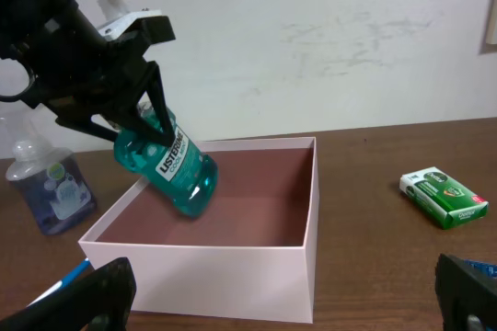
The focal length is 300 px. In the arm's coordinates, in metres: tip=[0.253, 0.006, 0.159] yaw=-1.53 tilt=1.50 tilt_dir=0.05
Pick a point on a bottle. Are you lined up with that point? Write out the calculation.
Bottle: pixel (43, 174)
Going straight down, the gripper lands: below the image
Gap right in the image ≈ -0.322 m
Gap up in the image ≈ 0.268 m
Image right, in the arm's axes = (cos(yaw), sin(yaw)) = (cos(-1.53), sin(-1.53)) = (0.041, -0.999)
Image up, in the arm's axes = (-sin(yaw), cos(yaw)) = (0.999, 0.041)
Move = gap right × image right + gap up × image up = -0.322 × (0.041, -0.999) + 0.268 × (0.999, 0.041) = (0.255, 0.333) m
Goal = tip + move = (0.253, 0.006) + (0.255, 0.333) = (0.508, 0.339) m
Distance to move = √(0.255² + 0.333²) = 0.419 m
Lined up (within 0.02 m)? 0.419 ≥ 0.02, so no
